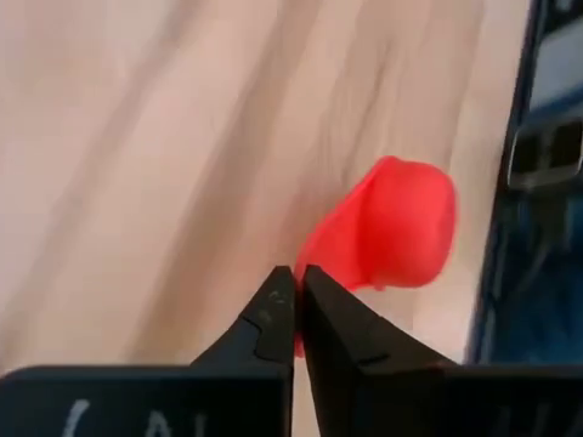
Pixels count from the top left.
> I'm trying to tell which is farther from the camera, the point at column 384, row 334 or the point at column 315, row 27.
point at column 315, row 27
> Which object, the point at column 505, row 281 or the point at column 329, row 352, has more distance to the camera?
point at column 505, row 281
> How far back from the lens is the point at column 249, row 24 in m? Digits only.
0.217
